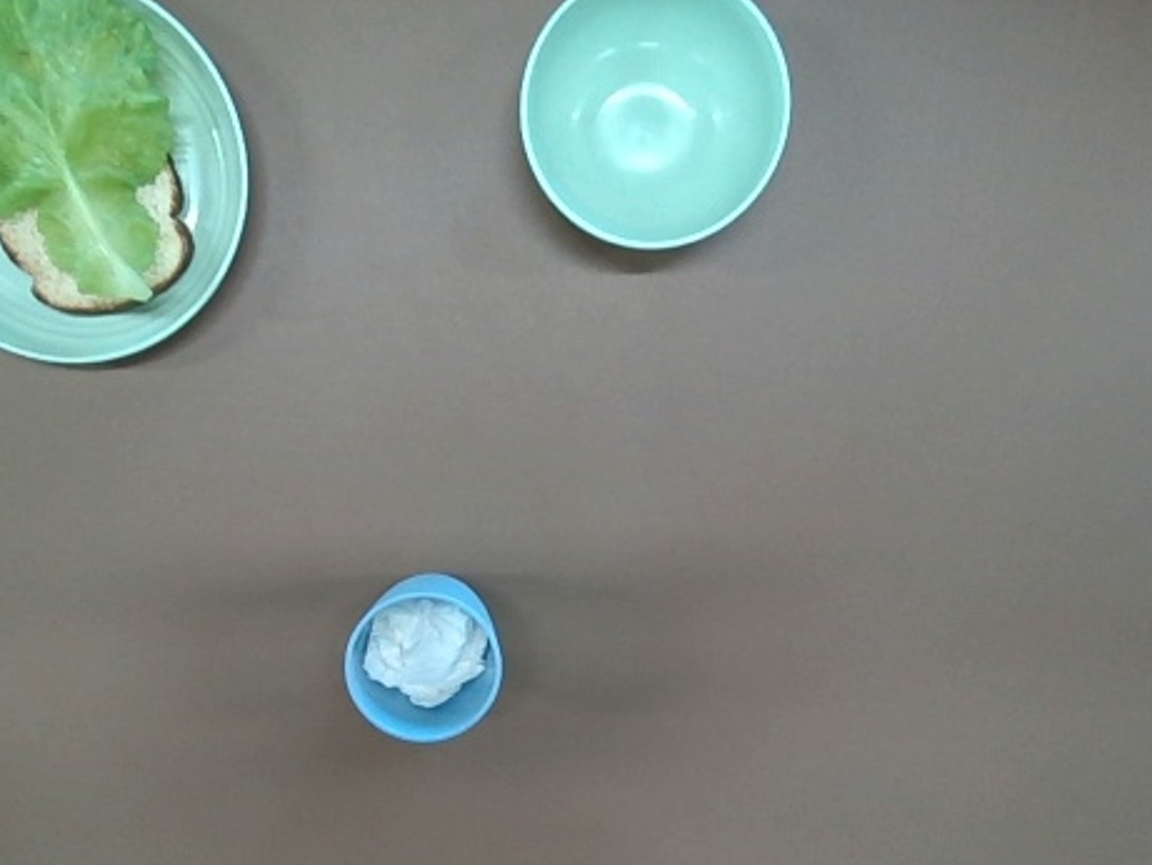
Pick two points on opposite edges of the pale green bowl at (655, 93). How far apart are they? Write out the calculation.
True size ≈ 13.7 cm
Edges: (521, 106), (788, 106)
Size in the image = 788 - 521 = 267 px
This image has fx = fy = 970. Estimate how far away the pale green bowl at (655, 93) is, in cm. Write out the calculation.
Depth = focal length * true size / size in the image = 970 * 13.7 / 267 = 49.8 cm
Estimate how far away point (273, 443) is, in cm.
56.5
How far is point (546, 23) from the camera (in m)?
0.519
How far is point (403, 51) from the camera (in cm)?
52.1
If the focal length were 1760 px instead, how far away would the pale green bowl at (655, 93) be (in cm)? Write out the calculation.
Depth = focal length * true size / size in the image = 1760 * 13.7 / 267 = 90.3 cm
